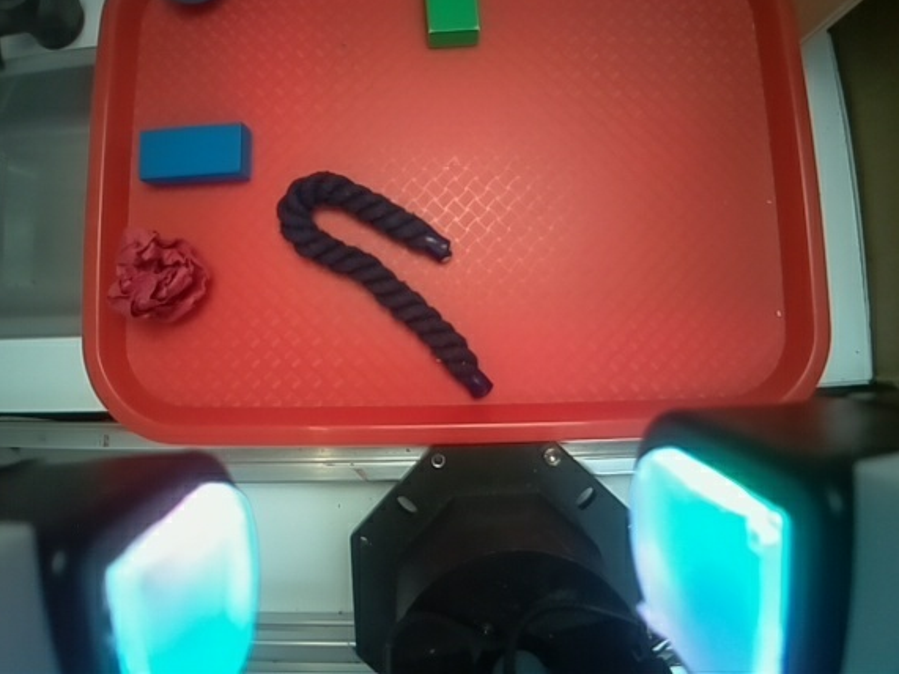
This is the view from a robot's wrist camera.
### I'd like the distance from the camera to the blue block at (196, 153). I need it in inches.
Roughly 11.0 in.

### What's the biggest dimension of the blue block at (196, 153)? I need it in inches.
2.5 in end to end.

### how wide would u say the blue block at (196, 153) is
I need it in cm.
Somewhere near 3.1 cm.

